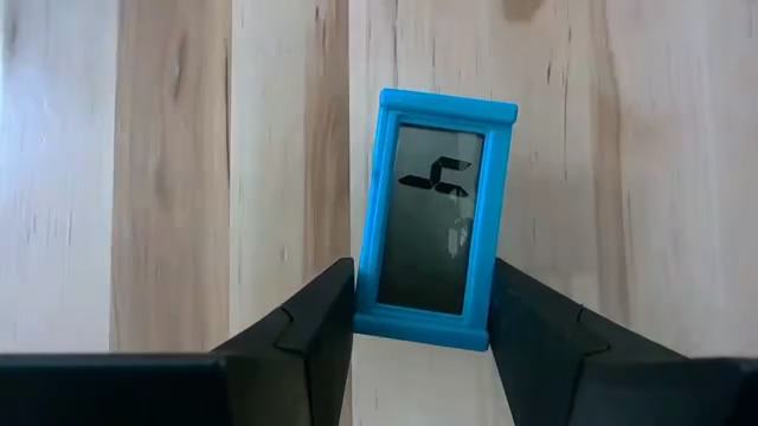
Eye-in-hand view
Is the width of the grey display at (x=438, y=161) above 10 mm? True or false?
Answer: True.
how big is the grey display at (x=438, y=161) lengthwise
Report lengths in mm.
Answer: Roughly 45 mm.
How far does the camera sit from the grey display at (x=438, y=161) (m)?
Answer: Roughly 0.096 m.
